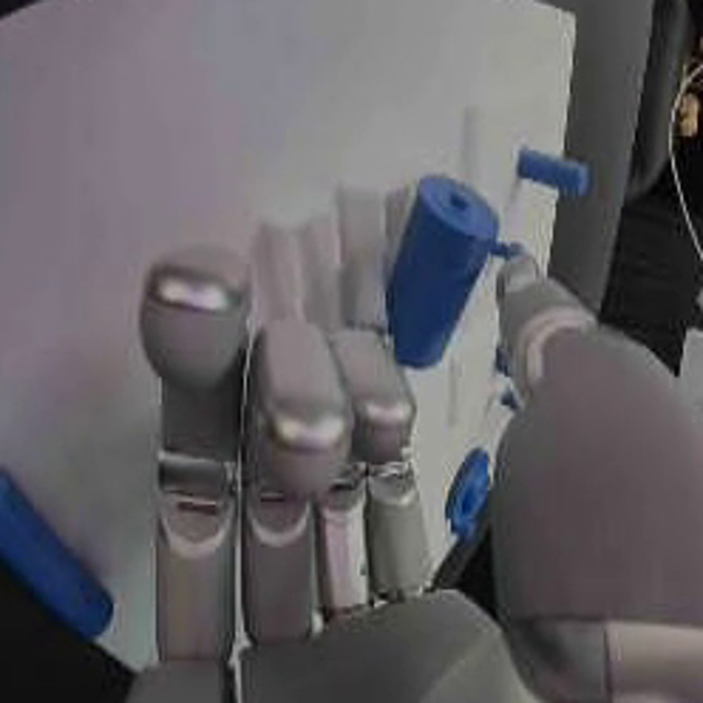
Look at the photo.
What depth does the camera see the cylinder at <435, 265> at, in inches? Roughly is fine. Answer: 5 in
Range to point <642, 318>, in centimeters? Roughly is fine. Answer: 123 cm
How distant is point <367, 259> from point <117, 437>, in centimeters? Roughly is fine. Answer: 10 cm
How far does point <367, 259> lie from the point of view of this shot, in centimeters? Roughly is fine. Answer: 14 cm
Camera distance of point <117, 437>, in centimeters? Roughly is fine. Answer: 11 cm
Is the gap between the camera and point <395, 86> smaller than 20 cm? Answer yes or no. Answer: yes
